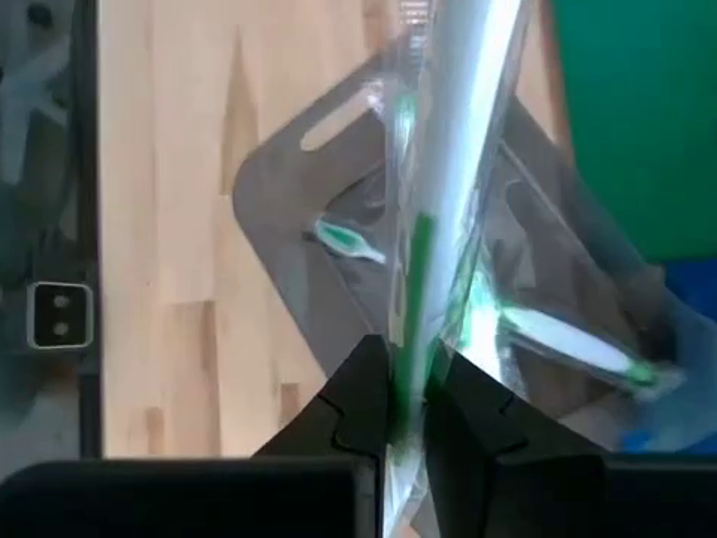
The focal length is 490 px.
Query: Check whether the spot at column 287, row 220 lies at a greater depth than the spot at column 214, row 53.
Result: No
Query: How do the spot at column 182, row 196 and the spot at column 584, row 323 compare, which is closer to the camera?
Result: spot at column 584, row 323
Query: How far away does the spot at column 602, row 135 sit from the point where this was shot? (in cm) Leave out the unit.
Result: 26.1
